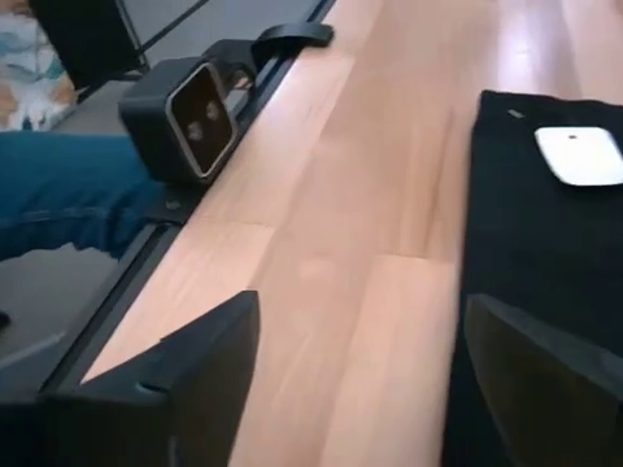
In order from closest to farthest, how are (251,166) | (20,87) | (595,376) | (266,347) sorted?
1. (595,376)
2. (266,347)
3. (251,166)
4. (20,87)

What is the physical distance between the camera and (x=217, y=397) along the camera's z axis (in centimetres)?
7.5

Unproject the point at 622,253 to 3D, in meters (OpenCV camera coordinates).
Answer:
(0.120, 0.008, 0.156)

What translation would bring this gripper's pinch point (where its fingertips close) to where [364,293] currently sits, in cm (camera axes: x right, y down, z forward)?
(0.6, 0.4, 5.4)

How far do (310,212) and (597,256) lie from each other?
119 mm

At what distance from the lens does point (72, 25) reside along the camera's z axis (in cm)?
171.4

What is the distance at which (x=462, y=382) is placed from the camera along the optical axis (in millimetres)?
133

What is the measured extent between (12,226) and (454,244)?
363 mm

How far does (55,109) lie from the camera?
5.545ft

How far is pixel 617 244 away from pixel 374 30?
0.797 feet

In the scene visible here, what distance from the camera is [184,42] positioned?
6.475 feet

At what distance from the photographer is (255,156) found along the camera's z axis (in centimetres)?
23.1

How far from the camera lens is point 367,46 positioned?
307 mm

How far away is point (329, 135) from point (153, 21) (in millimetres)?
2168

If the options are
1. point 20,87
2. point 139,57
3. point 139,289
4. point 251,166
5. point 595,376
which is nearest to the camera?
point 595,376

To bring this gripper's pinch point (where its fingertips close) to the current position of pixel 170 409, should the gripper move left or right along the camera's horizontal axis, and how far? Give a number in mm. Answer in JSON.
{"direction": "left", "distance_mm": 34}

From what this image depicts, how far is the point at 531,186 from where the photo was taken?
18.5cm

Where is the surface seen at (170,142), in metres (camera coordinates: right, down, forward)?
(-0.062, -0.041, 0.188)

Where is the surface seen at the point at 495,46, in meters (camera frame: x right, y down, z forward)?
(0.128, -0.130, 0.285)

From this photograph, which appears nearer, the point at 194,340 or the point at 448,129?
the point at 194,340

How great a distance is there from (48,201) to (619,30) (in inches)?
17.94

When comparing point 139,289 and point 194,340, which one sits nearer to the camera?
point 194,340

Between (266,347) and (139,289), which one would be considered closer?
(266,347)

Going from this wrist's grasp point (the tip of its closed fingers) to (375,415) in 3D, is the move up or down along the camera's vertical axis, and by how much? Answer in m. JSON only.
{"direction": "down", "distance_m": 0.039}

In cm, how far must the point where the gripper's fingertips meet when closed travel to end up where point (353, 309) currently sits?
5.1

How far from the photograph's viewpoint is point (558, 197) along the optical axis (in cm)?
17.8

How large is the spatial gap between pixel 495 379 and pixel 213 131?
17.1 cm
